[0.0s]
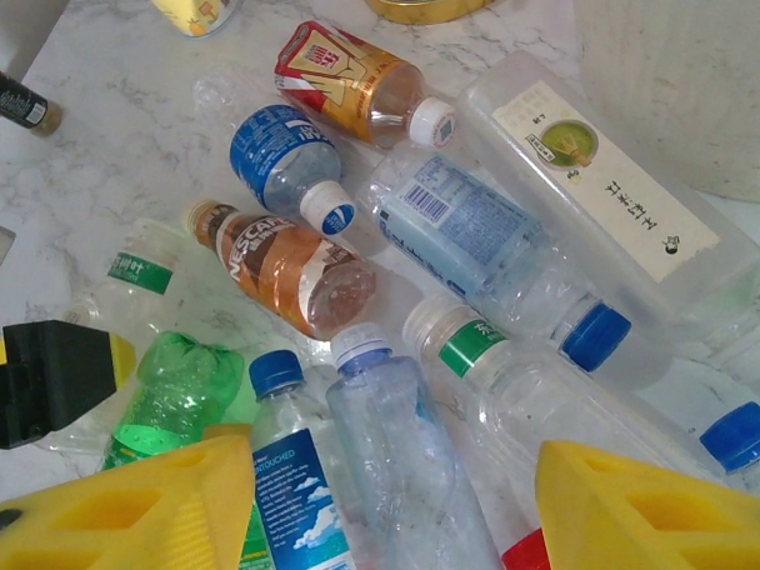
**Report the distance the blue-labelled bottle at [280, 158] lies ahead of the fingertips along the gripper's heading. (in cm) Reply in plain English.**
23.7cm more.

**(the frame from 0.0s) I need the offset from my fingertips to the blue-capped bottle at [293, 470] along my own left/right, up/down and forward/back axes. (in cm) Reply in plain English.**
5.2cm left, 12.3cm down and 11.5cm forward to get there.

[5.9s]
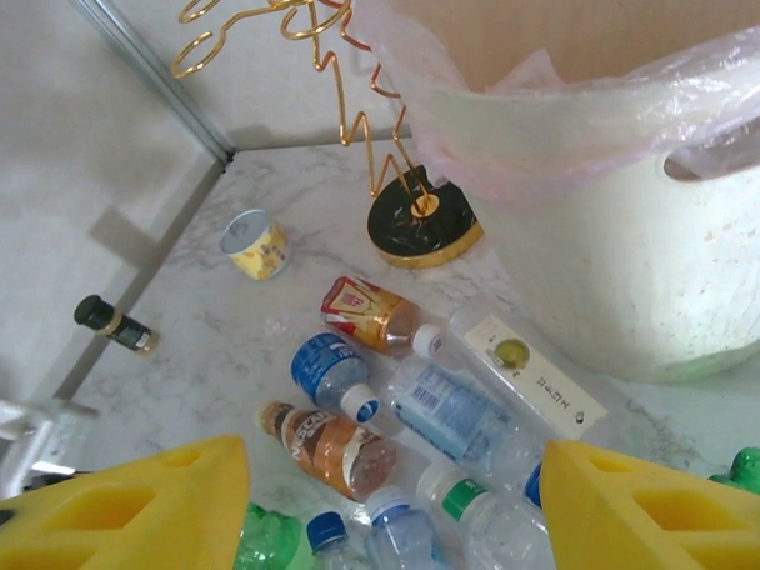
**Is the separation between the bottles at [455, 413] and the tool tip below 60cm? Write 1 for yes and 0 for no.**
1

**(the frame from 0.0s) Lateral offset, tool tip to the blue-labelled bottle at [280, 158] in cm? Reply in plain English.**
7.2cm left, approximately.

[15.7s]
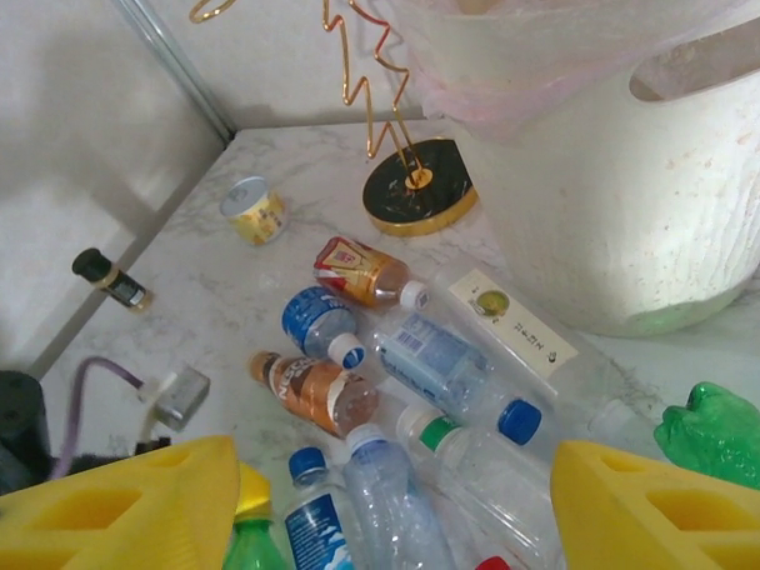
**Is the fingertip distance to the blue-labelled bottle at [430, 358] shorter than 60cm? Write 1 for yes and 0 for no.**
1

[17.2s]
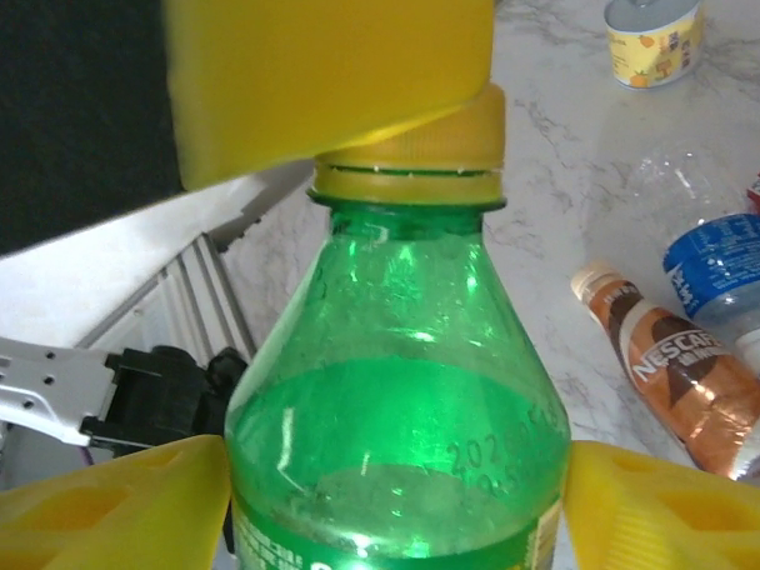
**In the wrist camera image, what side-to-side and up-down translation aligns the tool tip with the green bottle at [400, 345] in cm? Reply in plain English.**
I'd say 0.1cm right and 3.1cm up.

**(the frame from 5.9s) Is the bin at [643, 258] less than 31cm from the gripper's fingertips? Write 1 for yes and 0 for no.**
1

